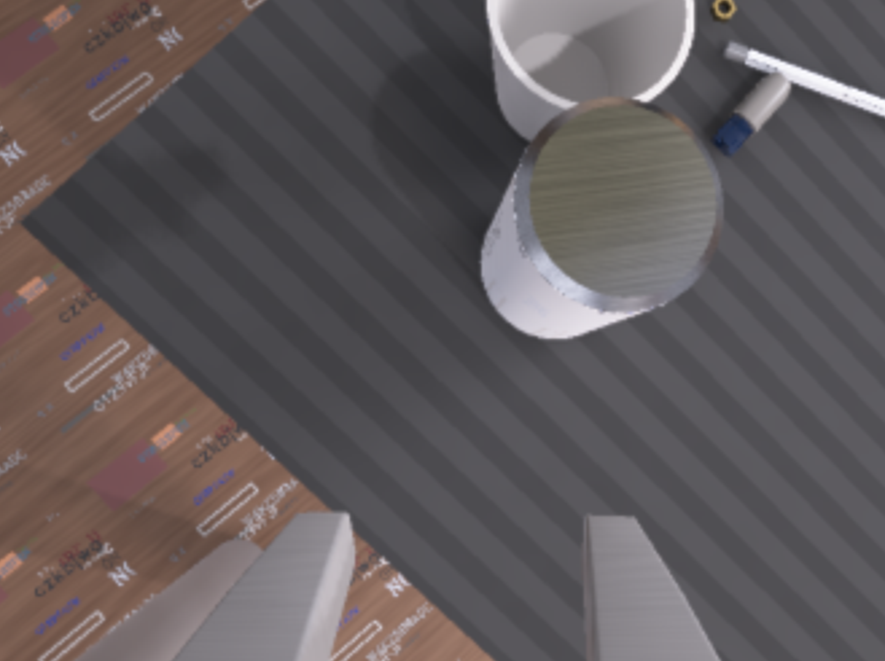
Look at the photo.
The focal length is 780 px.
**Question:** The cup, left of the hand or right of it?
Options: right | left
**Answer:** right

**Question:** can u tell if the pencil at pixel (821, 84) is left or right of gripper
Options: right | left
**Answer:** right

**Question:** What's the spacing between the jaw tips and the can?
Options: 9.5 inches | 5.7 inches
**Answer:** 5.7 inches

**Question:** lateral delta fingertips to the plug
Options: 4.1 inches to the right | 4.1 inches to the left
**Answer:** 4.1 inches to the right

